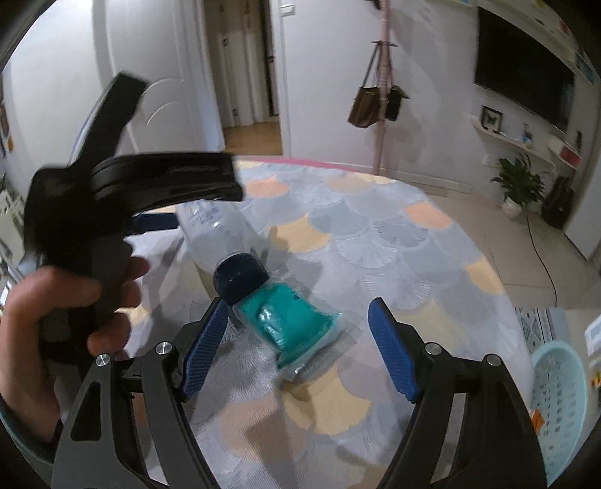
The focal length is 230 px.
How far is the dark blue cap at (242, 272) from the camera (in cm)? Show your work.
Actual size ≈ 3.6 cm
Endpoints: (216, 290), (260, 262)
Size in pixels = sqrt((260 - 216)^2 + (290 - 262)^2) = 52 px
Depth = focal length * actual size / size in pixels = 230 * 3.6 / 52 = 15.9 cm
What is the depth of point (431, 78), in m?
1.019
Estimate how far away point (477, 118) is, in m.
1.062
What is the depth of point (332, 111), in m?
1.386
